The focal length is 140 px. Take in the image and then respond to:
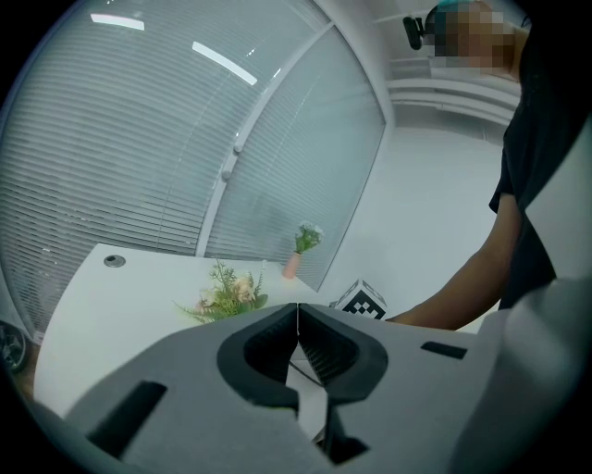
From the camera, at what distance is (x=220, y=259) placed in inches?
20.66

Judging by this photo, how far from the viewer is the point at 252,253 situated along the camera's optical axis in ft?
2.211

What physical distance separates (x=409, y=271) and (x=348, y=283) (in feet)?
1.769

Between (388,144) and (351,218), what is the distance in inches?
39.30

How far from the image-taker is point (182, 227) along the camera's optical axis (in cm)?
43.3

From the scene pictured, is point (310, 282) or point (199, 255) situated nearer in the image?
point (199, 255)

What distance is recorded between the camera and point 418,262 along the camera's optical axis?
3.035 feet

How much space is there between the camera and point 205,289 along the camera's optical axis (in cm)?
33.7

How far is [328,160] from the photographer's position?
77.3 centimetres

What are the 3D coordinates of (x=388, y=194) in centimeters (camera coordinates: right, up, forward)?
(87.3, 38.5, 115.5)

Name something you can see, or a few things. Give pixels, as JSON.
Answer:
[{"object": "flowers", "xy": [226, 293]}]

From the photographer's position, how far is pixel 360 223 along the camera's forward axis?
1248mm

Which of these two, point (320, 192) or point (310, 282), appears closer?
point (320, 192)

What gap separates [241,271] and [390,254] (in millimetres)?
1157

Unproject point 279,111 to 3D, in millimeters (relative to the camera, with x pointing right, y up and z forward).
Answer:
(-73, 538, 486)

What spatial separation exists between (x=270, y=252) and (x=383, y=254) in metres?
0.962

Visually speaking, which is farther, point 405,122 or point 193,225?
point 405,122

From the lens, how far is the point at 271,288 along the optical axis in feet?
1.655
